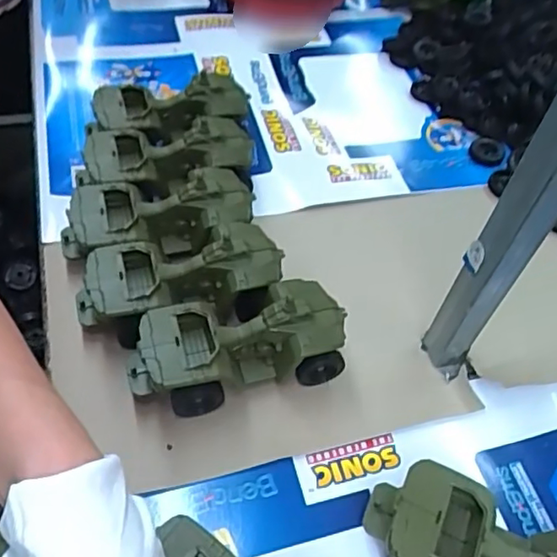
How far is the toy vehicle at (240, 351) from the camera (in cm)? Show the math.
Edge pixels: (127, 372), (344, 324)
Actual size ≈ 19.8 cm
Apparent size = sqrt((344 - 127)^2 + (372 - 324)^2) = 222 px
Focal length ≈ 590 px
Distance = focal length * actual size / apparent size = 590 * 19.8 / 222 = 52.6 cm
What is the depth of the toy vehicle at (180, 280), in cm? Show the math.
Edge pixels: (83, 279), (282, 270)
Actual size ≈ 18.9 cm
Apparent size = sqrt((282 - 83)^2 + (279 - 270)^2) = 199 px
Distance = focal length * actual size / apparent size = 590 * 18.9 / 199 = 56.0 cm
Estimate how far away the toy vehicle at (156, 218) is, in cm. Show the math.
Edge pixels: (61, 233), (252, 205)
Actual size ≈ 19.8 cm
Apparent size = sqrt((252 - 61)^2 + (233 - 205)^2) = 193 px
Distance = focal length * actual size / apparent size = 590 * 19.8 / 193 = 60.5 cm
